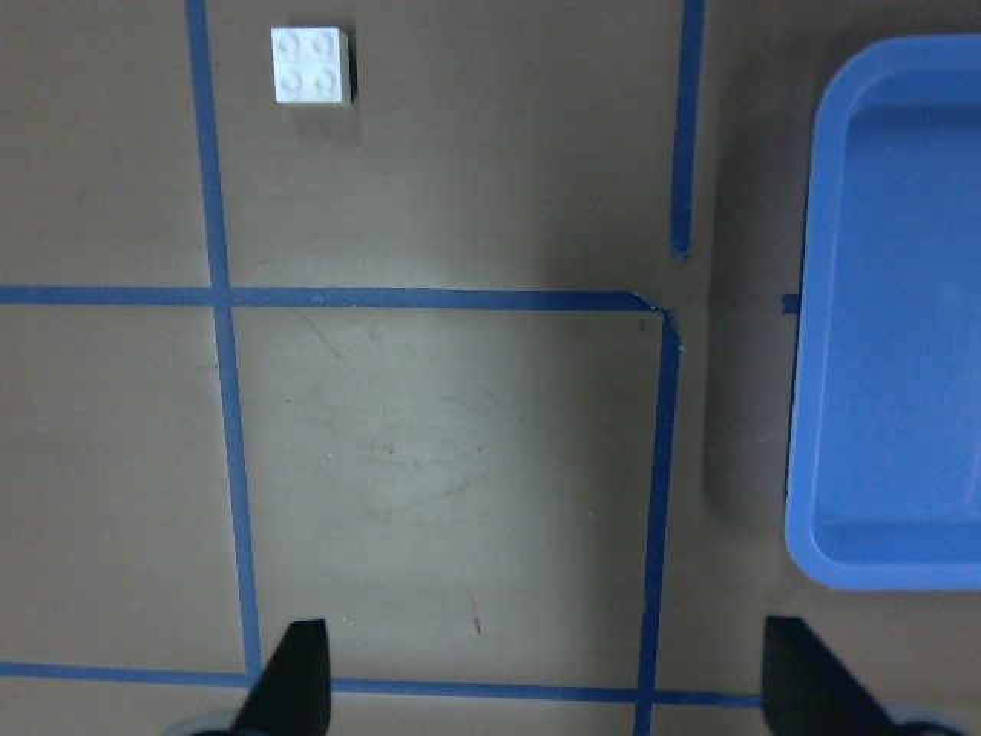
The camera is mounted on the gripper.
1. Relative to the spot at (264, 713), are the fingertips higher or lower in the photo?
Higher
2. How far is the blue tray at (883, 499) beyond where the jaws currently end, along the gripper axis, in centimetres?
23.2 cm
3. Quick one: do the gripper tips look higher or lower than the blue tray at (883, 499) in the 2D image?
Lower
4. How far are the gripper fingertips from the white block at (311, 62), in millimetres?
284 mm
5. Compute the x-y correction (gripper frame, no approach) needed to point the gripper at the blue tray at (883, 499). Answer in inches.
Right by 7.9 in / down by 1.6 in
